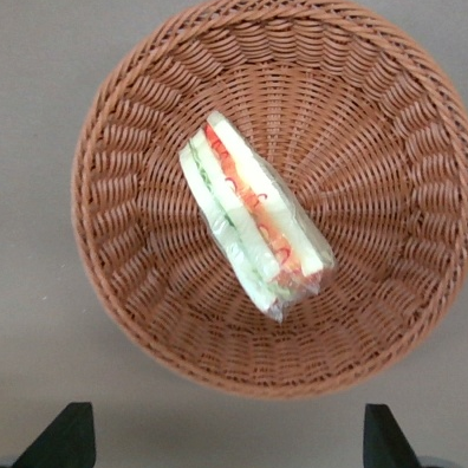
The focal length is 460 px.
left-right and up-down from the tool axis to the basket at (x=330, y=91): 0.060 metres to the right, 0.149 metres up
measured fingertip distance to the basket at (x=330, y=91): 0.258 metres
